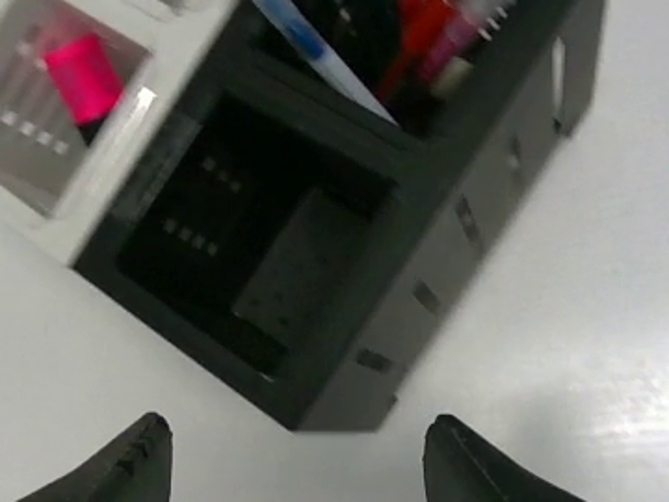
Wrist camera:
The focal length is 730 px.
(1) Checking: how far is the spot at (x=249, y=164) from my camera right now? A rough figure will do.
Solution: Roughly 12 inches from the viewpoint.
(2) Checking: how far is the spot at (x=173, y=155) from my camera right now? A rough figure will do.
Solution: Roughly 10 inches from the viewpoint.
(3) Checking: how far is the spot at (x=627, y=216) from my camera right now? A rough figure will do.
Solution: Roughly 14 inches from the viewpoint.
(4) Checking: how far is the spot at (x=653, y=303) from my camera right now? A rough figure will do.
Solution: Roughly 13 inches from the viewpoint.
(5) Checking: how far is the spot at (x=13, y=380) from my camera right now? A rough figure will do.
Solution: Roughly 16 inches from the viewpoint.
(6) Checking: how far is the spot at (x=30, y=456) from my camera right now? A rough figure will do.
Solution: Roughly 16 inches from the viewpoint.
